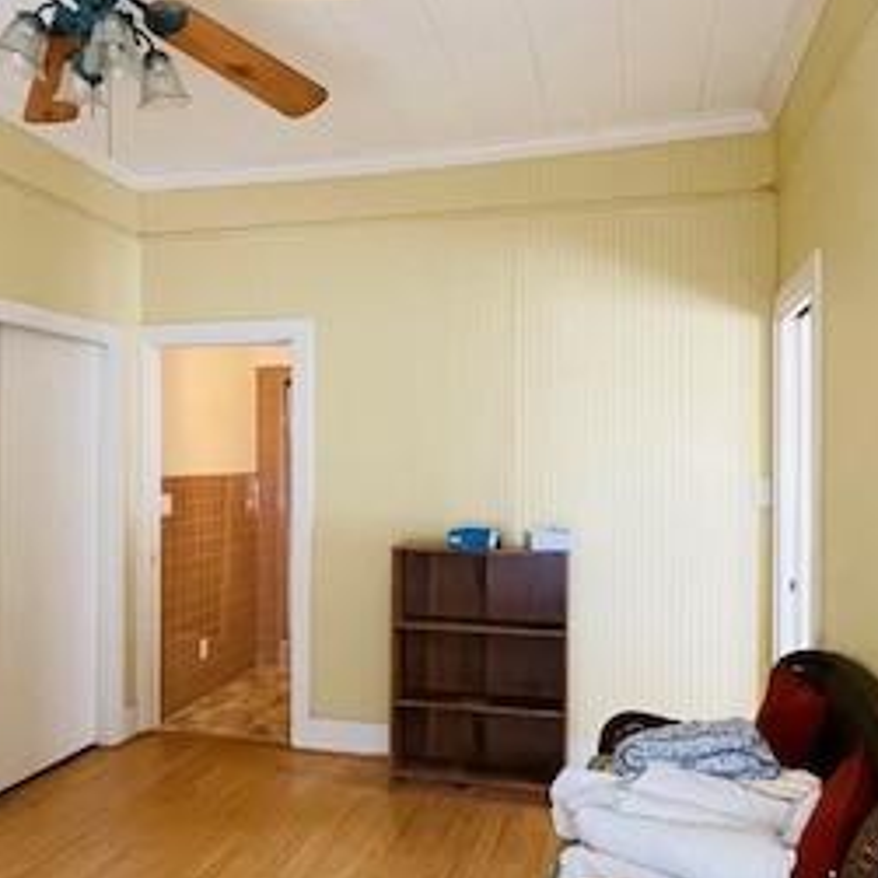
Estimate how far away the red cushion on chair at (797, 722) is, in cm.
241.2
